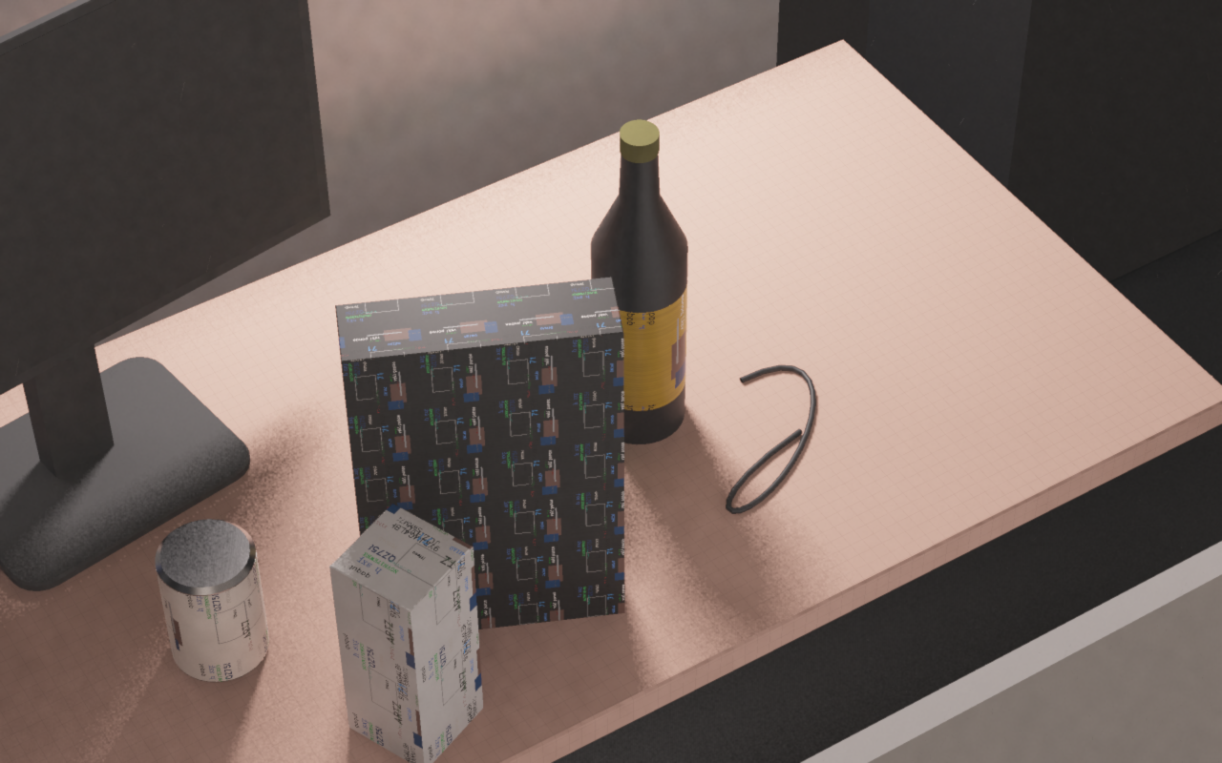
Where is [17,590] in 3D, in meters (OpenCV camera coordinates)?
(-0.461, 0.163, 2.130)

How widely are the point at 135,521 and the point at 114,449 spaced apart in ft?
0.268

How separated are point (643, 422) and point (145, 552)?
410 mm

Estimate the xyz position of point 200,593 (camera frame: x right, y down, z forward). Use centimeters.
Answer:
(-29.7, 15.4, 198.8)

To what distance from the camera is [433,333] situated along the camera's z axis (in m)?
1.892

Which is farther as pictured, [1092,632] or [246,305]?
[246,305]

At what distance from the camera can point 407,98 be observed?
8.231 ft

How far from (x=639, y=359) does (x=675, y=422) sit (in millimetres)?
94

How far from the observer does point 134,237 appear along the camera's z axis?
208.9cm

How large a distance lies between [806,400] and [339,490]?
1.288ft

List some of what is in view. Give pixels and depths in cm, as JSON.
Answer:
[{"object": "can", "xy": [212, 600], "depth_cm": 199.3}]

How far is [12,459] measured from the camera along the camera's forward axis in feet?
7.262

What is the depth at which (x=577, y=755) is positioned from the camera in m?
2.983

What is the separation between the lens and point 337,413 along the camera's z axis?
226.1 cm

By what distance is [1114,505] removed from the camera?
3.233 m

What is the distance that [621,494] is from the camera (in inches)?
79.18

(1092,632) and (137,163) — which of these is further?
(137,163)

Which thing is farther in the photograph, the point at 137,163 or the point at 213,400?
the point at 213,400
